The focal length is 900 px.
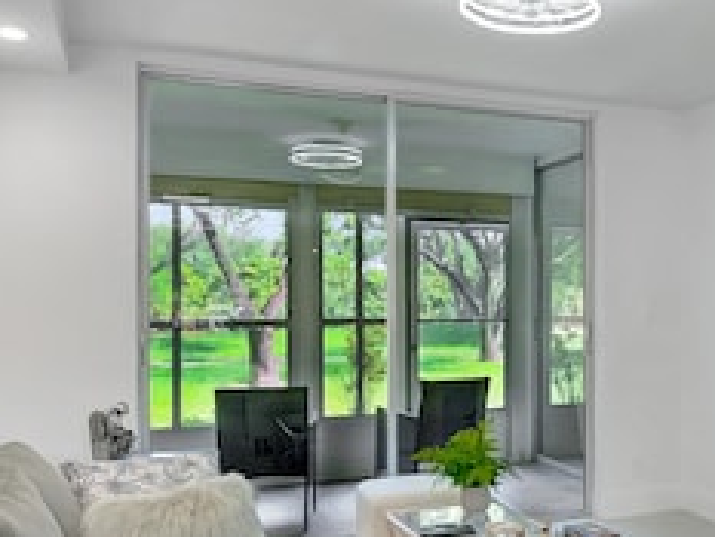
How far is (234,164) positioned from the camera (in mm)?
5214

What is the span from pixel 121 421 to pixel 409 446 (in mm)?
1505

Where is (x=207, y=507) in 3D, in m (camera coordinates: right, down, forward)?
(-0.50, 0.85, 3.36)

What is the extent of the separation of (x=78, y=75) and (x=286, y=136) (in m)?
1.04

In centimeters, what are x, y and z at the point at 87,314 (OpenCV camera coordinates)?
(-122, 24, 476)

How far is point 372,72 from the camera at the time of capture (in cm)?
506

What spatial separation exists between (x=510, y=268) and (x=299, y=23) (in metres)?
2.06

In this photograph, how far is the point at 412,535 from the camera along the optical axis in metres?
3.52

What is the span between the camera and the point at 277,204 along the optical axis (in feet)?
17.2

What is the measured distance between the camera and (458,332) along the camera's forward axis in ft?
17.7

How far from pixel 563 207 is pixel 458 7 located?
6.81 ft

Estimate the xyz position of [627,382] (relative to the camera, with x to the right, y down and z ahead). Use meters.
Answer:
(1.70, 0.72, 5.41)

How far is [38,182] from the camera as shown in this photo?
4.76 meters

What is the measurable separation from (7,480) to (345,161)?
277 cm

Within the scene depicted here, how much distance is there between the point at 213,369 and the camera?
16.7 ft

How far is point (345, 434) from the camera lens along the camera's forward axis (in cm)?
528

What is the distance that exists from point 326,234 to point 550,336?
1.51 m

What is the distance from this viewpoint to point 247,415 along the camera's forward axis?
503 cm
